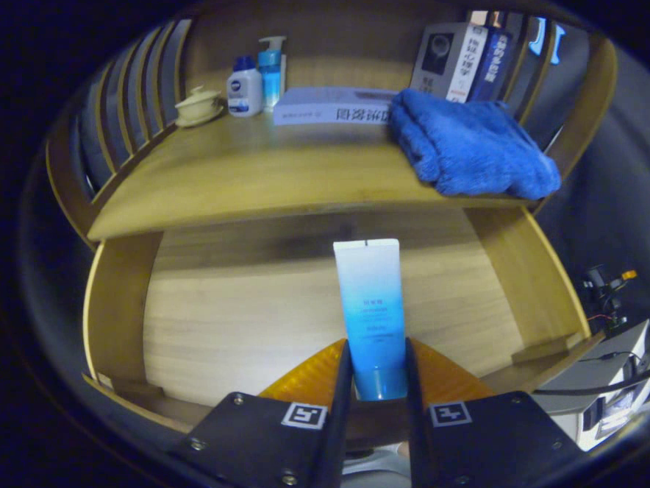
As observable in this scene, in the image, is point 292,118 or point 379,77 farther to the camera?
point 379,77

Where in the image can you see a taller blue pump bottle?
[270, 64]

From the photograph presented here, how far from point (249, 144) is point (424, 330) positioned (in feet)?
1.03

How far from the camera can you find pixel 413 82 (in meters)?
0.33

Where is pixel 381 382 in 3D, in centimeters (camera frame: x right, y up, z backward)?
(2.7, -8.8, -11.1)

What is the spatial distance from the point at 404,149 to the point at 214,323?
0.30m

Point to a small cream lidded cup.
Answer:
(198, 106)

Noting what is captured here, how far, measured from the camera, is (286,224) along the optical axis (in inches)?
12.64

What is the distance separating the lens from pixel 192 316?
24.7cm

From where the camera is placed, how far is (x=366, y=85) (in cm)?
36.0

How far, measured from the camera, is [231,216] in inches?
7.27

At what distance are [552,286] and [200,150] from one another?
450 mm

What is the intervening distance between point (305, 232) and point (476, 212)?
0.804ft

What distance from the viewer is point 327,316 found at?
0.800 feet

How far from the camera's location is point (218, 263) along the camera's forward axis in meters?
0.29

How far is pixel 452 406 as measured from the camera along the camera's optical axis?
0.05m

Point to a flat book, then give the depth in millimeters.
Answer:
(334,106), 268 millimeters

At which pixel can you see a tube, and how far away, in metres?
(371,303), 0.127 metres

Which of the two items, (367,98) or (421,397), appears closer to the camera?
(421,397)

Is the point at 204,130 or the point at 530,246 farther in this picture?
the point at 204,130

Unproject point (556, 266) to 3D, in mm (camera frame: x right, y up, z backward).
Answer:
(226, -24, -155)

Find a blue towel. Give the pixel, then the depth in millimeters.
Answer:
(470,145), 155 millimeters
